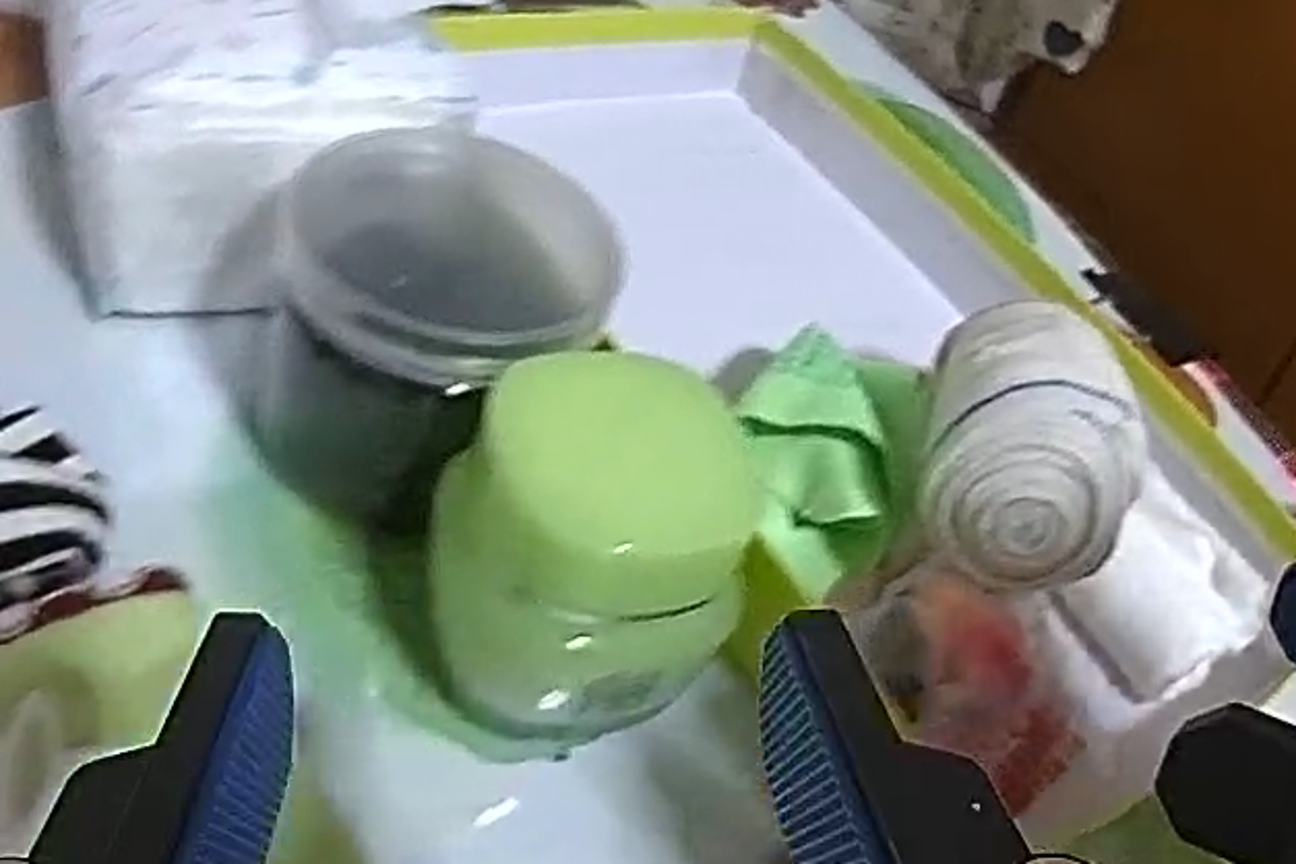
To sit at the horizontal centre of the frame, the white bandage roll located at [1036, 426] should move left.
If the robot picked up the white bandage roll, it would carry it to the tissue pack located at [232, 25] by moving it to the left in the frame.
The vertical direction in the picture that takes the tissue pack to the jar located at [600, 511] is down.
